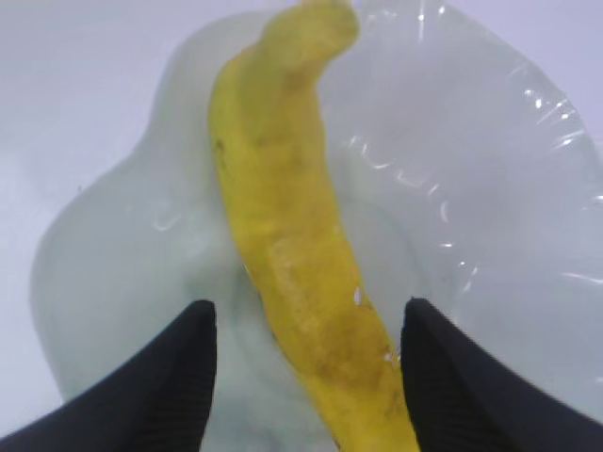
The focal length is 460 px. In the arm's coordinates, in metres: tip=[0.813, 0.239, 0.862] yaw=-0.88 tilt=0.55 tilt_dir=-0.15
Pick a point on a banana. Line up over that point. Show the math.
Banana: at (260, 202)
Spot straight below the gripper: (234, 287)
Gap right in the image ≈ -0.002 m
Gap up in the image ≈ 0.033 m
Image right, in the arm's axes = (cos(yaw), sin(yaw)) = (cos(-0.88), sin(-0.88)) = (0.637, -0.771)
Image up, in the arm's axes = (-sin(yaw), cos(yaw)) = (0.771, 0.637)
Move = gap right × image right + gap up × image up = -0.002 × (0.637, -0.771) + 0.033 × (0.771, 0.637) = (0.024, 0.023) m
Goal = tip + move = (0.813, 0.239) + (0.024, 0.023) = (0.837, 0.262) m
Length of the move = √(0.024² + 0.023²) = 0.033 m
Lined up already (within 0.02 m)? 0.033 ≥ 0.02, so no
